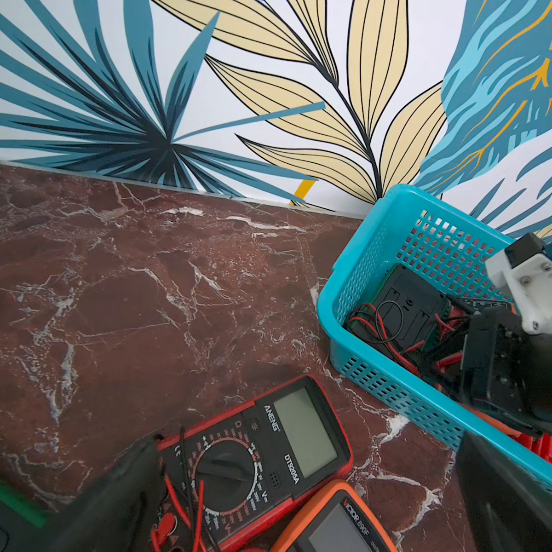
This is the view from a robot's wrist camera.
As seen in the frame, on which horizontal side of the fingertips is the orange multimeter at 336,524?
(A) right
(B) left
Answer: A
Are the jaws located left of the red-edged multimeter at 263,455 in this frame?
(A) Yes
(B) No
Answer: B
If the gripper has to get away from the orange multimeter at 336,524, which way should it move vertically in the image, down or up?
(A) up
(B) down
Answer: A
